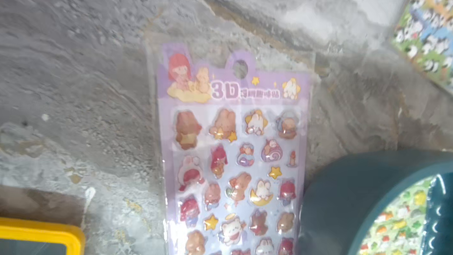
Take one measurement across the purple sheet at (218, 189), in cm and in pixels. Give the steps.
Actual size ≈ 9.5 cm
Endpoints: (164, 189), (303, 189)
Size in pixels = 303 − 164 = 139 px
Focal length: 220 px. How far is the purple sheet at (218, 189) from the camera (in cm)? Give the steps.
Depth = focal length × actual size / size in pixels = 220 × 9.5 / 139 = 15.0 cm
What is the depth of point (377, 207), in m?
0.093
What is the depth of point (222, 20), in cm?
12.2
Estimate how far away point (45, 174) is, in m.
0.116
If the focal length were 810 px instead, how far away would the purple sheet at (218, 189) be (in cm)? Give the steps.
Depth = focal length × actual size / size in pixels = 810 × 9.5 / 139 = 55.4 cm
